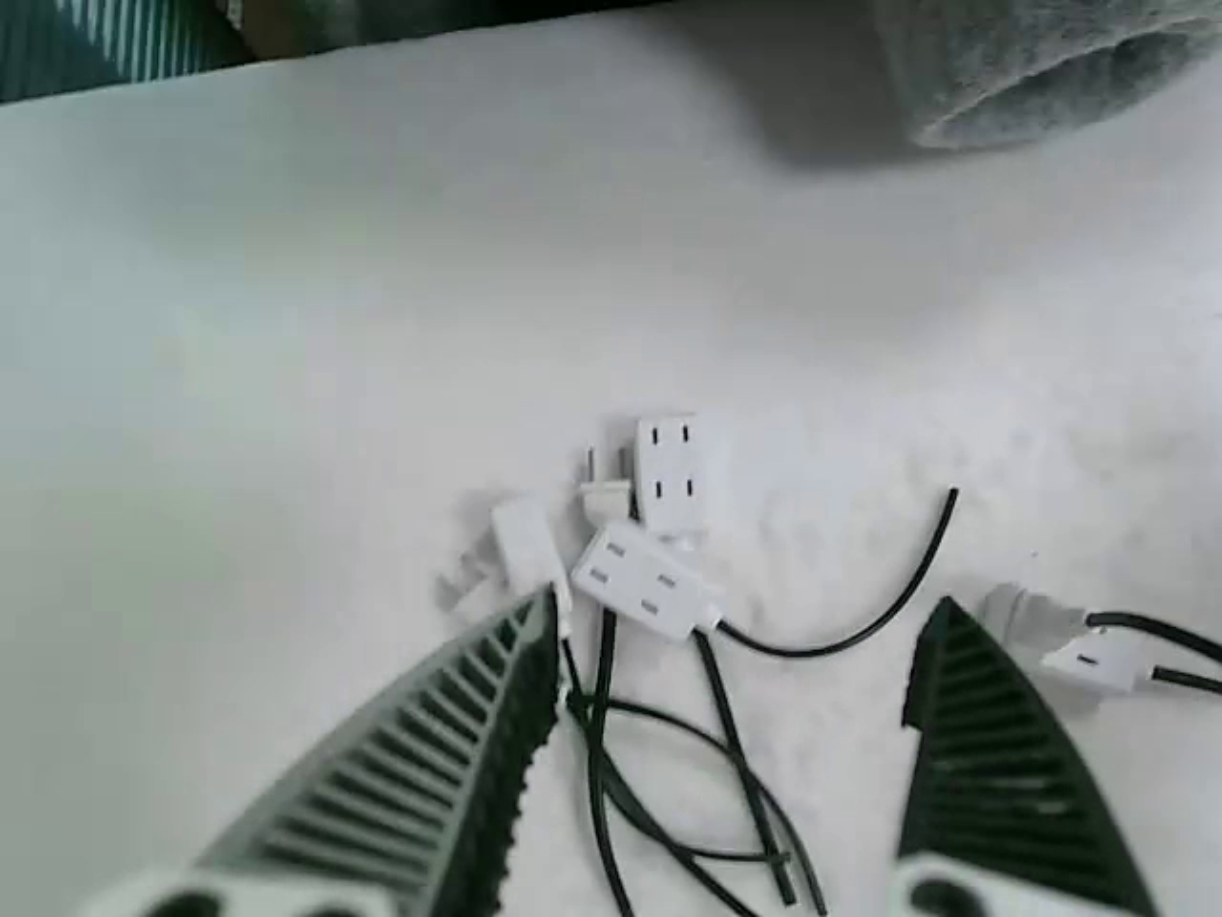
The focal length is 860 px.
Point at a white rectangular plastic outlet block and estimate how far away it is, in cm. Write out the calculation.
Location: (631, 572)
Opposite edges: (589, 547), (716, 621)
Apparent size = sqrt((716 - 589)^2 + (621 - 547)^2) = 147 px
Actual size: about 5.5 cm
Depth = focal length * actual size / apparent size = 860 * 5.5 / 147 = 32.2 cm
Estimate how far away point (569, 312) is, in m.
0.363
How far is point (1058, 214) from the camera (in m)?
0.345
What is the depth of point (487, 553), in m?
0.344
